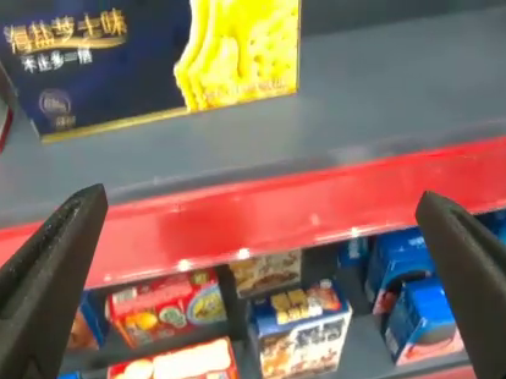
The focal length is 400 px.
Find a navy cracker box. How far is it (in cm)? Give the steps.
Location: (116, 62)
Edge pixels: (6, 70), (297, 70)
Size in the image = 297 - 6 = 291 px
Real size: about 16.1 cm
Depth = focal length * real size / size in the image = 400 * 16.1 / 291 = 22.1 cm
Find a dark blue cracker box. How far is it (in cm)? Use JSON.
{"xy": [421, 334], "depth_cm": 46.4}
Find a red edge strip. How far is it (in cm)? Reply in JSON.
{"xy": [171, 232], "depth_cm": 21.2}
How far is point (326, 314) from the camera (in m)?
0.418
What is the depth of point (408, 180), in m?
0.215
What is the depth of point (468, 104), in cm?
23.4
